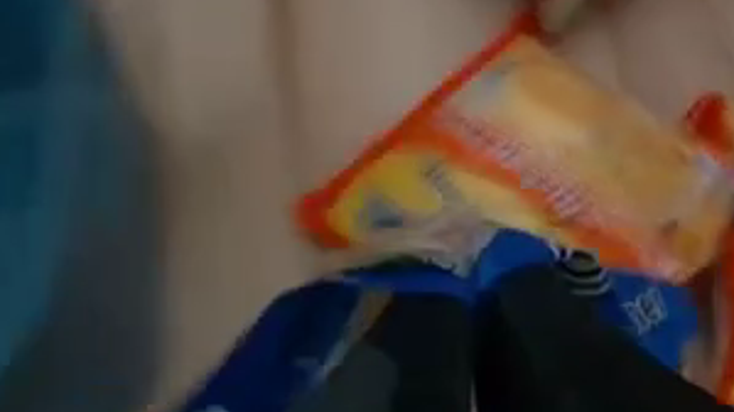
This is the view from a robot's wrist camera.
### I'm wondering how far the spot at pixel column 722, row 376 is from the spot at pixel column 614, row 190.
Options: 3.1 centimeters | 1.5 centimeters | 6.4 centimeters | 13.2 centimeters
6.4 centimeters

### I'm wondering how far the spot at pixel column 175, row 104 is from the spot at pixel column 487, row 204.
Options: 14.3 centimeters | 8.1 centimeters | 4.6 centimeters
14.3 centimeters

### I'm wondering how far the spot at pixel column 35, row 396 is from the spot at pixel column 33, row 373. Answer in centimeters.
0.8 centimeters

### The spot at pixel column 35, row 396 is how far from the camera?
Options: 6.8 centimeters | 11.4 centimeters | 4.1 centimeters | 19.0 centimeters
19.0 centimeters

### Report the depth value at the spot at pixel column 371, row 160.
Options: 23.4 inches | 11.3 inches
11.3 inches

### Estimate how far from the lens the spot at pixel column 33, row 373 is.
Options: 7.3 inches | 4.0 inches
7.3 inches

